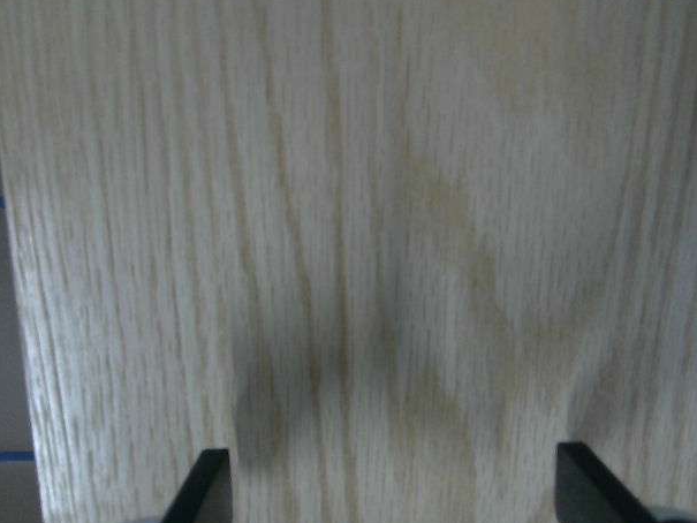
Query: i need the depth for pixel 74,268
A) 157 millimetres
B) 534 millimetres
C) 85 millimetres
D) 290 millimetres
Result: A)
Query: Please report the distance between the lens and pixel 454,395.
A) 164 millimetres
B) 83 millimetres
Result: A)
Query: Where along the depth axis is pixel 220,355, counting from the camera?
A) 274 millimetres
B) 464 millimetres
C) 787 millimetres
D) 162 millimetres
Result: D)
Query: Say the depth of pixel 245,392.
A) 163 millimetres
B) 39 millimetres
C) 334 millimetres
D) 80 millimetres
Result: A)
